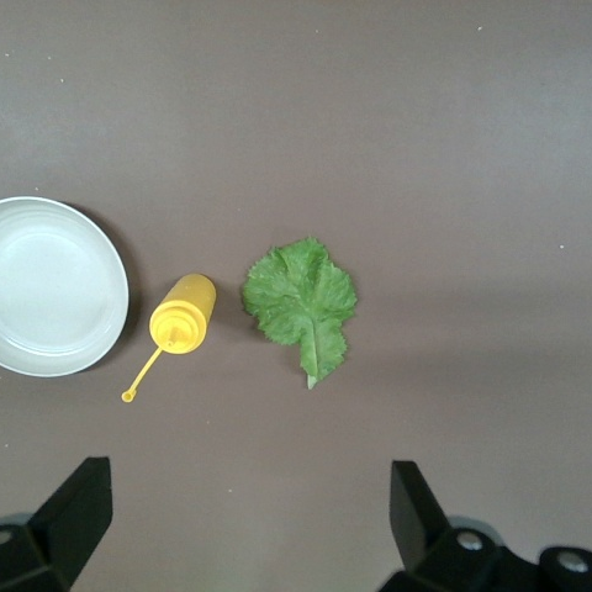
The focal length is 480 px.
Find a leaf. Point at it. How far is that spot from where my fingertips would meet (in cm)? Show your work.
Where the fingertips would meet: pixel (255, 471), depth ≈ 16.4 cm
Leaf: pixel (299, 296), depth ≈ 51.2 cm
Ahead = object depth − fingertip depth = 51.2 − 16.4 = 34.8 cm
Right of the fingertips ≈ 2.4 cm
Down from the fingertips ≈ -6.1 cm
Total distance = √(ahead² + right² + down²) = √(34.8² + 2.4² + (-6.1)²) = 35.4 cm
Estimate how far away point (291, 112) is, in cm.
49.7
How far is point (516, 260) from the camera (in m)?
0.533
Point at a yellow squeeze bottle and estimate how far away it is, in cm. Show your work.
Position in the image: (180, 317)
Opposite edges: (151, 333), (194, 349)
Span in pixels = √((194 − 151)² + (349 − 333)²) = 46 px
Real span ≈ 3.8 cm
Distance = focal length × real span ÷ span in pixels = 480 × 3.8 ÷ 46 = 39.7 cm
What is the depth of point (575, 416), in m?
0.577
